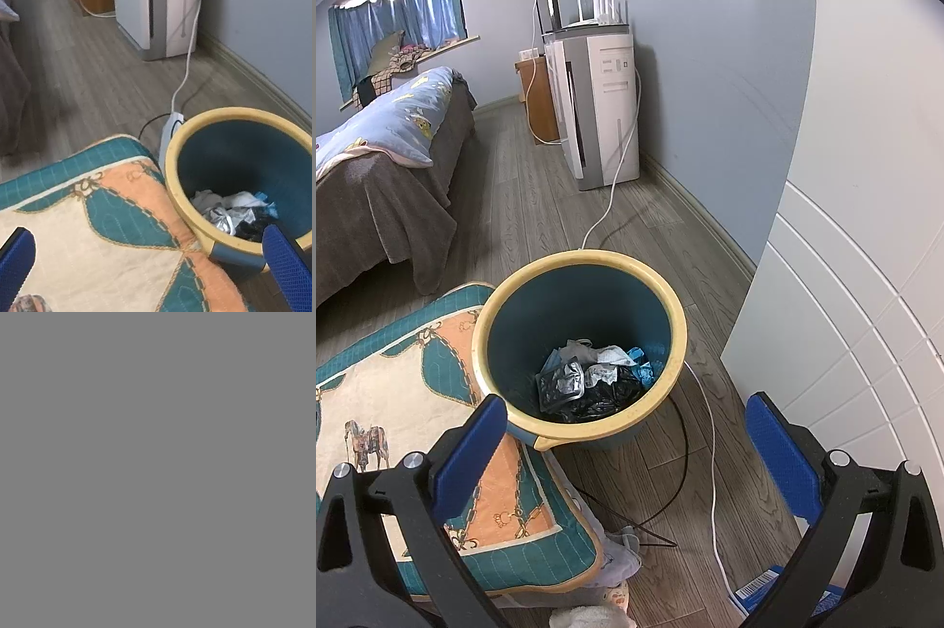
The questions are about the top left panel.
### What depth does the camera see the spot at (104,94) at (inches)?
Maybe 36.7 in.

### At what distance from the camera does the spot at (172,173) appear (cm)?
It's 36.5 cm away.

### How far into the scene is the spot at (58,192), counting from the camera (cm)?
Close to 37.8 cm.

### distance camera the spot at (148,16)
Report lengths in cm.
That's 94.2 cm.

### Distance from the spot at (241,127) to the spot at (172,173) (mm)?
Somewhere around 178 mm.

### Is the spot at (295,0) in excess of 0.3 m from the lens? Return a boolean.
true

